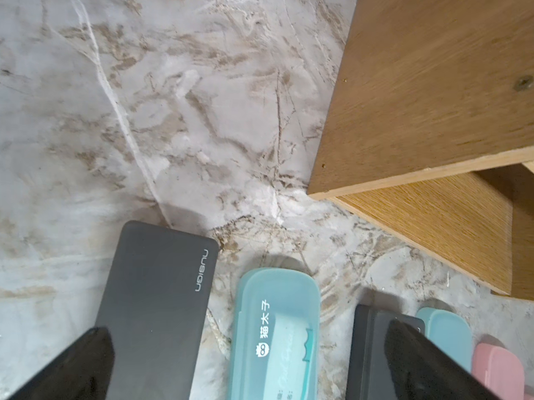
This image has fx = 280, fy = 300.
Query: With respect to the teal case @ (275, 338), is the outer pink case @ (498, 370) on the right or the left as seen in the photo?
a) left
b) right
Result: b
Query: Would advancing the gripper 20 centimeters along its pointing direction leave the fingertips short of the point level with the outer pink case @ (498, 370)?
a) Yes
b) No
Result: b
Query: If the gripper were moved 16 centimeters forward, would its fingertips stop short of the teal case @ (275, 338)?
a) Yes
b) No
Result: b
